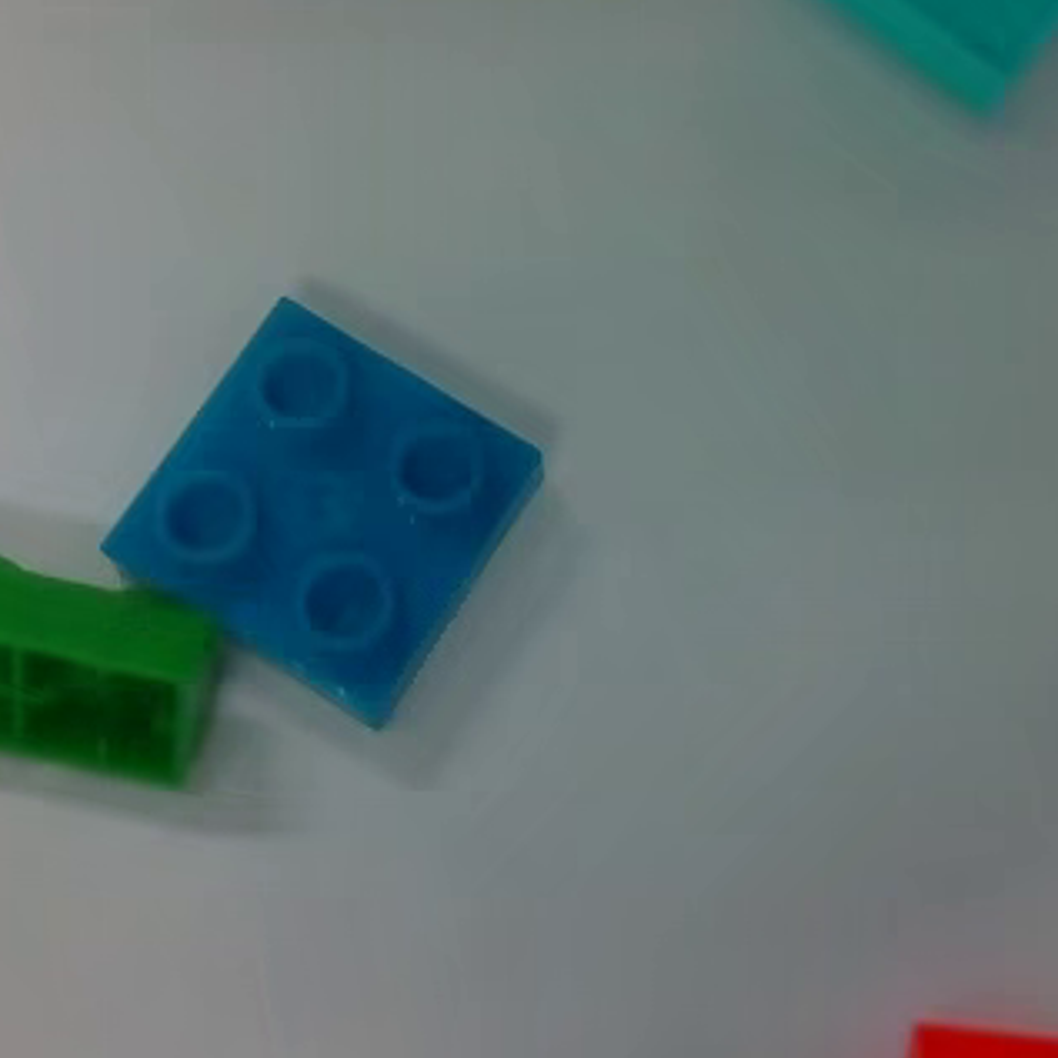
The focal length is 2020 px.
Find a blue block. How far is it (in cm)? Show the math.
Position in the image: (332, 502)
Edge pixels: (196, 423), (463, 594)
Span in pixels = sqrt((463 - 196)^2 + (594 - 423)^2) = 317 px
Physical span ≈ 3.0 cm
Depth = focal length * physical span / span in pixels = 2020 * 3.0 / 317 = 19.1 cm
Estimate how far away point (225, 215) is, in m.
0.211
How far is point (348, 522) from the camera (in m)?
0.193
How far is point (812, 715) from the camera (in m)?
0.202
